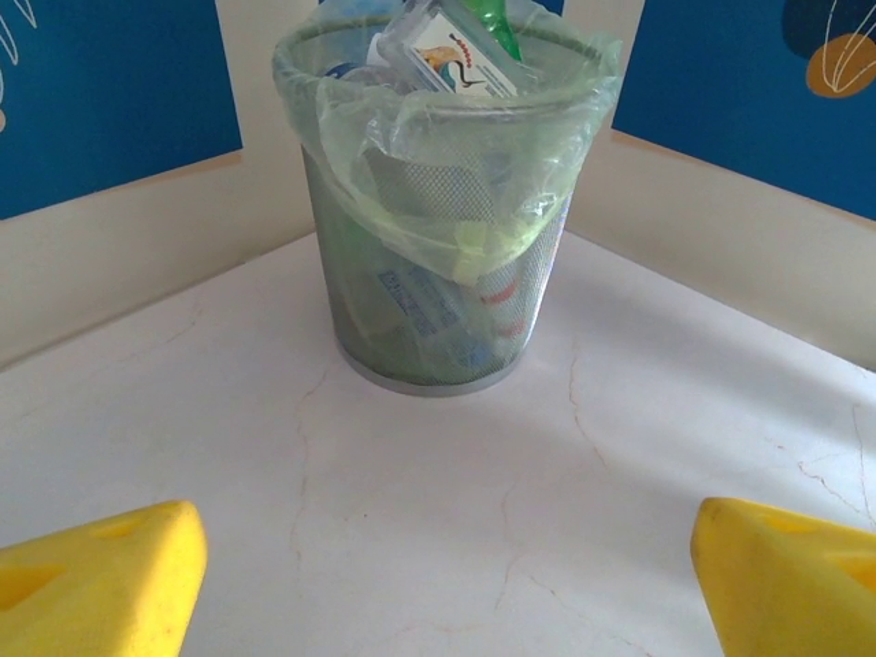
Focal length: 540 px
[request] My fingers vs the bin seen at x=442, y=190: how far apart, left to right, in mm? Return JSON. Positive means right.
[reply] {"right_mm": -1}
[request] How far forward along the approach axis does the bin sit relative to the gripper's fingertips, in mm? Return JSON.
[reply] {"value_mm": 293}
